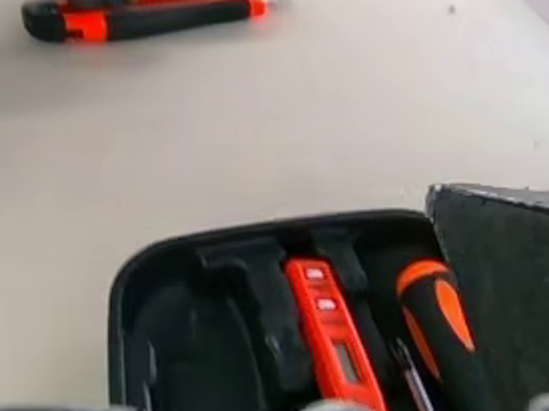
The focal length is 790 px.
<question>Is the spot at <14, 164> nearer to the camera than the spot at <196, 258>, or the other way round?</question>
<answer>the spot at <196, 258></answer>
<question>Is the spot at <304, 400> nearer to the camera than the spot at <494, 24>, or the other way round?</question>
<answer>the spot at <304, 400></answer>
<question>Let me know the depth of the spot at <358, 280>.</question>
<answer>28.6 centimetres</answer>
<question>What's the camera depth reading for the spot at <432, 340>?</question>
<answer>27.3 centimetres</answer>
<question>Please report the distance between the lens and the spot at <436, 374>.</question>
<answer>26.8 centimetres</answer>
